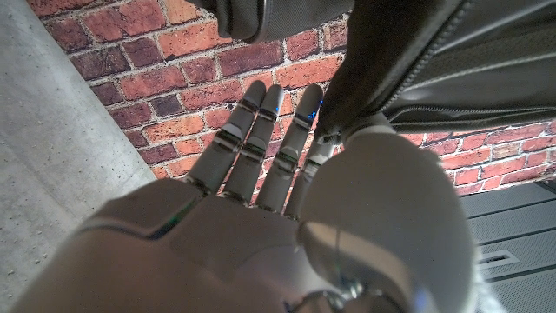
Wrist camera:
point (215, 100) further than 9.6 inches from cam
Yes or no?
Yes
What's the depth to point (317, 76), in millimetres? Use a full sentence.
The distance between the lens and point (317, 76) is 566 millimetres.
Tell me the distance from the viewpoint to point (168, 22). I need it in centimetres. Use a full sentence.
Along the camera's viewing axis, point (168, 22) is 49.3 centimetres out.
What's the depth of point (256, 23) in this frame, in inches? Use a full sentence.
The camera is separated from point (256, 23) by 6.4 inches.
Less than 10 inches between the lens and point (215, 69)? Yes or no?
No
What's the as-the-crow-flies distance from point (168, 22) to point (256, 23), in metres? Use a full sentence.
A string stretched from point (168, 22) to point (256, 23) would measure 0.481 metres.
